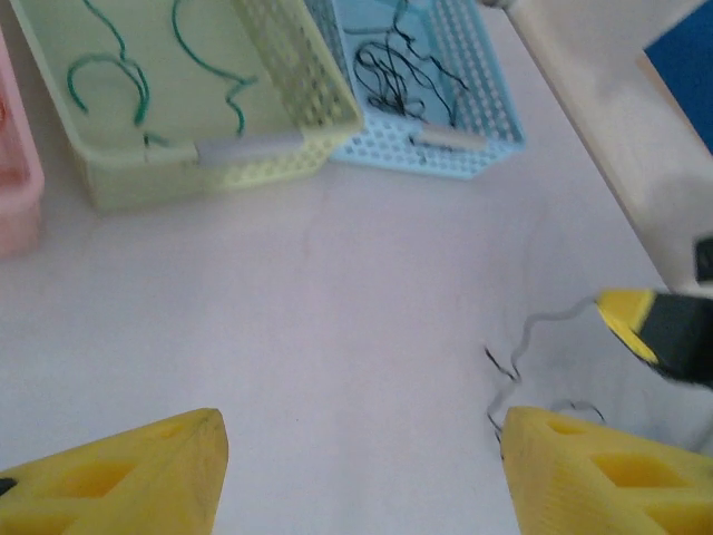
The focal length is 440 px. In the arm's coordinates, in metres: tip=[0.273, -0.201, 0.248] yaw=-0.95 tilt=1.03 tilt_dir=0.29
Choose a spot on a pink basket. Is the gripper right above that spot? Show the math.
Pink basket: pixel (26, 200)
Spot straight below the gripper: (190, 478)
Gap right in the image ≈ -0.112 m
Gap up in the image ≈ 0.120 m
Image right, in the arm's axes = (cos(yaw), sin(yaw)) = (cos(-0.95), sin(-0.95)) = (0.582, -0.813)
Image up, in the arm's axes = (-sin(yaw), cos(yaw)) = (0.813, 0.582)
Move = gap right × image right + gap up × image up = -0.112 × (0.582, -0.813) + 0.120 × (0.813, 0.582) = (0.032, 0.161) m
New position = tip + move = (0.273, -0.201) + (0.032, 0.161) = (0.305, -0.040) m
Distance to move = √(0.032² + 0.161²) = 0.164 m
Lined up (within 0.02 m)? 0.164 ≥ 0.02, so no
